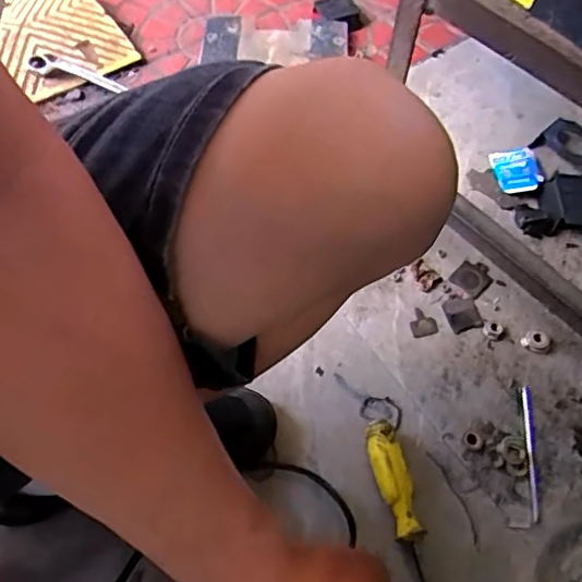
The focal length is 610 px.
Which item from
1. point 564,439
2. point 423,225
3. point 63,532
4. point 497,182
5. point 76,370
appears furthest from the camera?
point 497,182

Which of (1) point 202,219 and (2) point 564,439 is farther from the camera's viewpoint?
(2) point 564,439

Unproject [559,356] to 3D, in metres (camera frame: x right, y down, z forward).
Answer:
(0.313, 0.077, 0.715)

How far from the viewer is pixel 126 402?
0.890ft

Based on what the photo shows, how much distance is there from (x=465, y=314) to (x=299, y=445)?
0.25 meters

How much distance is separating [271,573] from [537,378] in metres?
0.48

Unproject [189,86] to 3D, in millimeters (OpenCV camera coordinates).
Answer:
(-51, -101, 304)

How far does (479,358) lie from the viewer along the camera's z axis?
70.6 centimetres

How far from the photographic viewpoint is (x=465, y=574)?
0.59 meters

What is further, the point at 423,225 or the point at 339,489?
the point at 339,489

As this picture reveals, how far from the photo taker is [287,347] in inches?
14.51

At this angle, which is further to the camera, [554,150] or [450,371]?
[554,150]

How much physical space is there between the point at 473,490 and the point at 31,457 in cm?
48.7

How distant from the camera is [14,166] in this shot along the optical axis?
227 millimetres

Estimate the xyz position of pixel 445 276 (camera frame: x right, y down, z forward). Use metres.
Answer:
(0.189, -0.018, 0.751)

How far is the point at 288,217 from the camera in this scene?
0.886ft

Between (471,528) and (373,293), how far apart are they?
273mm

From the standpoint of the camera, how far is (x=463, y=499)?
2.059 feet

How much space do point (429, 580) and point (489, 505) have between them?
10.1cm

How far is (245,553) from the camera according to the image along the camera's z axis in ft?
1.04

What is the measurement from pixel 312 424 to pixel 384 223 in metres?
0.41

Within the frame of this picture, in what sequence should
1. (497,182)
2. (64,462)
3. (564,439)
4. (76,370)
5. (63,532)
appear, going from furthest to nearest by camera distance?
(497,182) → (564,439) → (63,532) → (64,462) → (76,370)

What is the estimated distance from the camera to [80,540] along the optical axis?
22.87 inches
